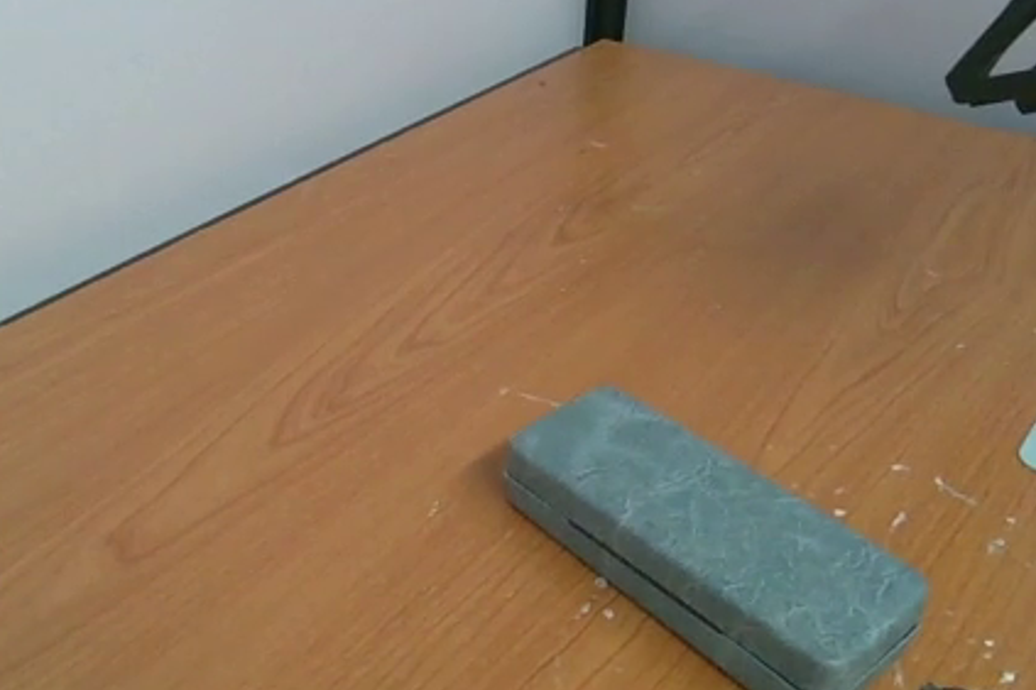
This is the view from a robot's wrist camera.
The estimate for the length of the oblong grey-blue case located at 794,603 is 16 cm.
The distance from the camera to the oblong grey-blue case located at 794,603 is 33 cm.
